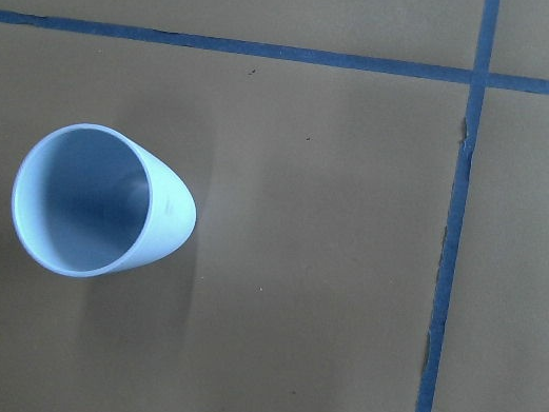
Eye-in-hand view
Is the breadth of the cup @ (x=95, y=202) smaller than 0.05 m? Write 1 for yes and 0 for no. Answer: 0
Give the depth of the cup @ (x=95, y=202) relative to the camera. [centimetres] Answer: 32.9 cm
